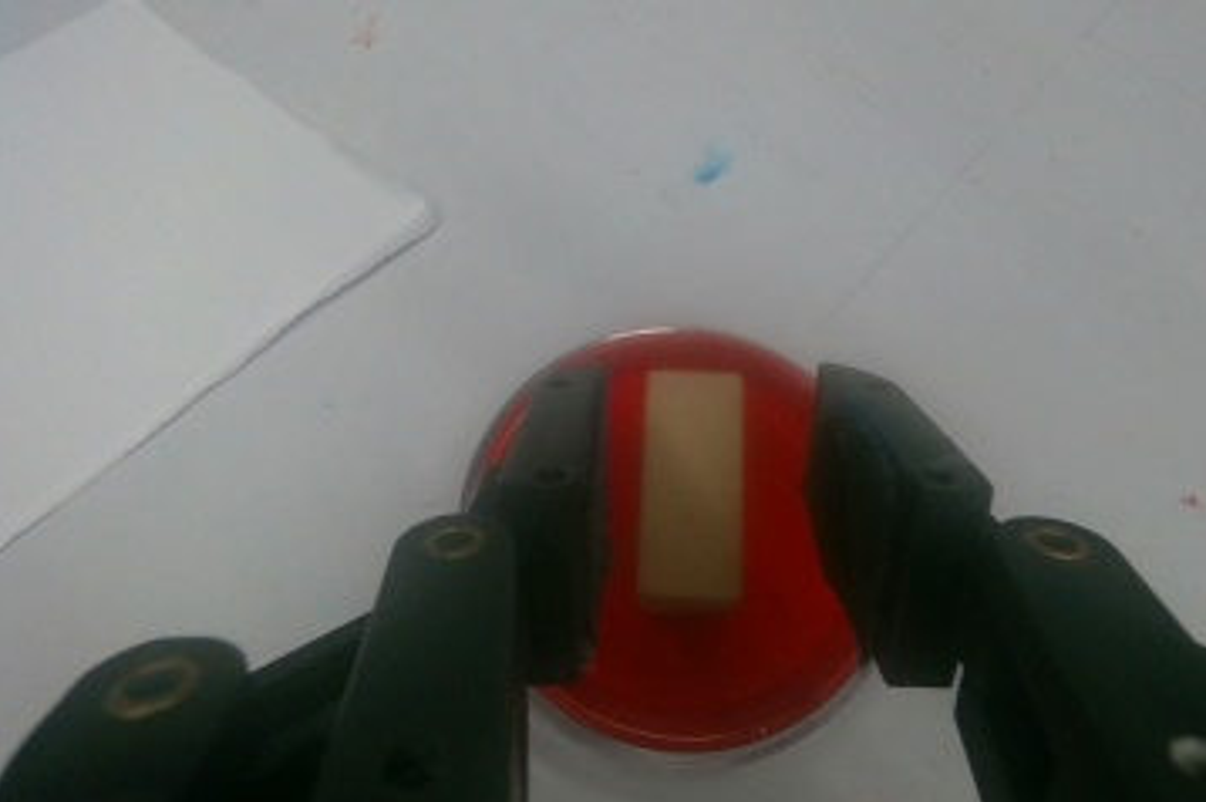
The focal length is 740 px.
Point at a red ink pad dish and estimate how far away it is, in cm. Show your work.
Pixel: (725, 665)
Endpoints: (622, 334), (692, 756)
Apparent size = sqrt((692 - 622)^2 + (756 - 334)^2) = 428 px
Physical size: about 7.5 cm
Depth = focal length * physical size / apparent size = 740 * 7.5 / 428 = 13.0 cm
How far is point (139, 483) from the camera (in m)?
0.139
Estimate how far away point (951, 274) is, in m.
0.174
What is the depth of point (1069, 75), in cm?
20.4
